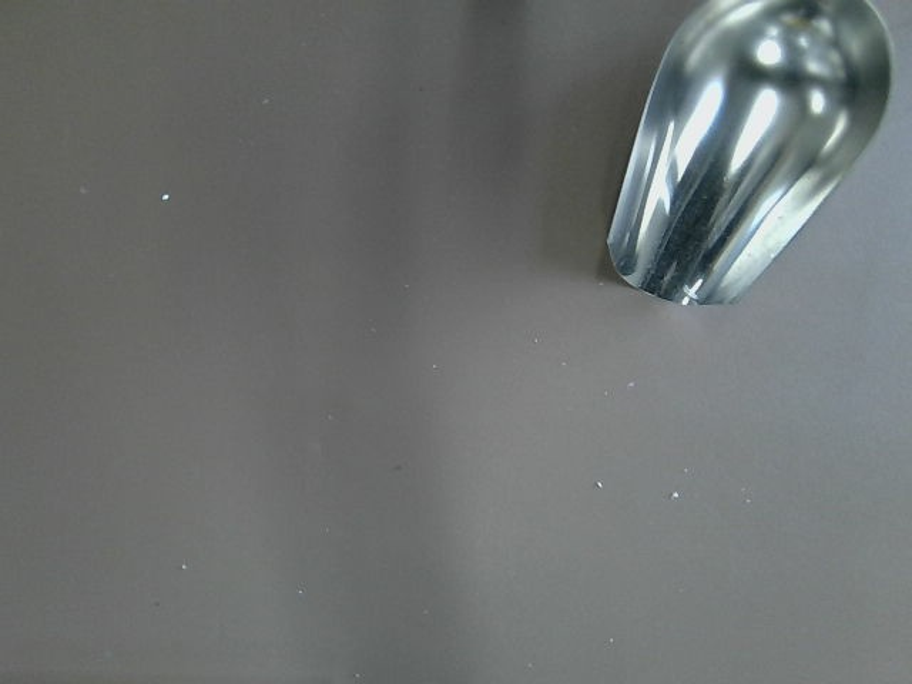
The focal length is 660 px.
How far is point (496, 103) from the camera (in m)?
0.324
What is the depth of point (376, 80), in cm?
32.5
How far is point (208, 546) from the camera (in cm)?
36.0
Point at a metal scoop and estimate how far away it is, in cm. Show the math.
Position in the image: (767, 99)
Edge pixels: (646, 110), (842, 175)
Size in the image = √((842 − 646)² + (175 − 110)²) = 206 px
Physical size ≈ 9.2 cm
Depth = focal length × physical size / size in the image = 660 × 9.2 / 206 = 29.5 cm
